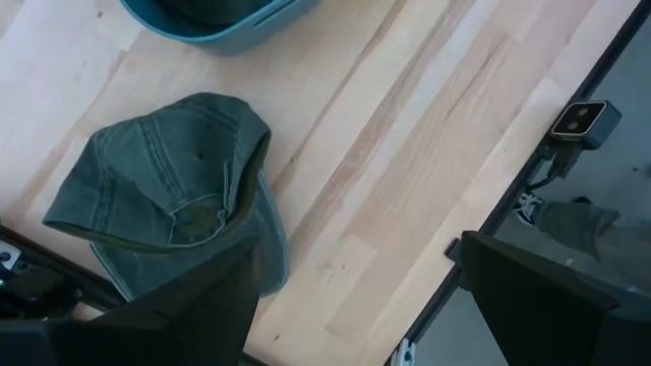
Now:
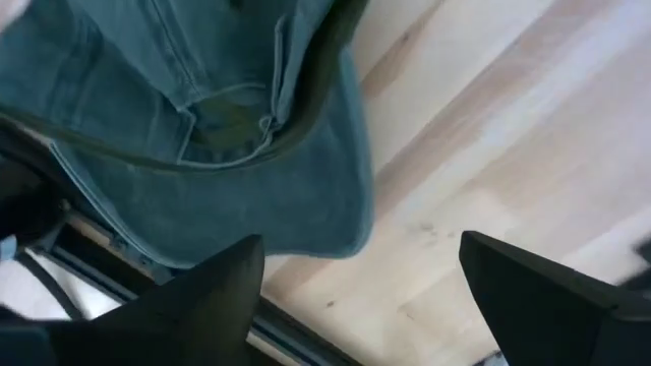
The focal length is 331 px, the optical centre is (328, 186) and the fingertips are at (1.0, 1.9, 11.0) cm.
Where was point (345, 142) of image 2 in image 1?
[267, 217]
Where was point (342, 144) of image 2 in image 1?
[265, 219]
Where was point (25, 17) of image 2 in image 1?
[72, 173]
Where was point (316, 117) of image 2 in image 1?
[250, 206]
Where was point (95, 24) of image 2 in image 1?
[116, 173]
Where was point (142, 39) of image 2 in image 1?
[153, 178]
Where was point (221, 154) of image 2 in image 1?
[193, 237]
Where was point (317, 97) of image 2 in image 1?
[249, 196]
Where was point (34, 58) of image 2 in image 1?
[82, 196]
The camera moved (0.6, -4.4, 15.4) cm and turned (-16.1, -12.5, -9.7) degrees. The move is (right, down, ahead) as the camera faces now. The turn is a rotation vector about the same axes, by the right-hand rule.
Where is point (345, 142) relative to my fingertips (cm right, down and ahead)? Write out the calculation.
In image 1: (267, 217)
Lens distortion: small
Without the rotation = (267, 217) rotated by (16.1, 12.5, 9.7) degrees = (343, 119)
Disparity in y = 119 − 142 = -23 px
Pixels from centre = 119 − 186 = -67 px
Depth = (focal length × move down − pixels from centre × move ahead) / disparity = (331 × (-4.4) − (-67) × 15.4) / (-23) = (-1456.4 − (-1031.8)) / (-23) = -424.6 / (-23) = 18.5 cm
Right of the camera = (x − centre x) × depth / focal length = (345 − 328) × 18.5 / 331 = 1.0 cm
Down from the camera = (y − centre y) × depth / focal length = (142 − 186) × 18.5 / 331 = -2.5 cm
From the fingertips = (right, down, depth) − fingertips = (1.0, -2.5, 18.5) − (1.0, 1.9, 11.0) = (0.0, -4.4, 7.5) cm
Would closing now pinch that exact spot? no
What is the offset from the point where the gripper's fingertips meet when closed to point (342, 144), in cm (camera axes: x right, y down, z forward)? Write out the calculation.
In image 1: (265, 219)
Lens distortion: small
Without the rotation = (265, 219) rotated by (16.1, 12.5, 9.7) degrees = (341, 121)
Disparity in y = 121 − 144 = -23 px
Pixels from centre = 121 − 186 = -65 px
Depth = (focal length × move down − pixels from centre × move ahead) / disparity = (331 × (-4.4) − (-65) × 15.4) / (-23) = (-1456.4 − (-1001)) / (-23) = -455.4 / (-23) = 19.8 cm
Right of the camera = (x − centre x) × depth / focal length = (342 − 328) × 19.8 / 331 = 0.8 cm
Down from the camera = (y − centre y) × depth / focal length = (144 − 186) × 19.8 / 331 = -2.5 cm
From the fingertips = (right, down, depth) − fingertips = (0.8, -2.5, 19.8) − (1.0, 1.9, 11.0) = (-0.2, -4.4, 8.8) cm
Would closing now pinch that exact spot? no
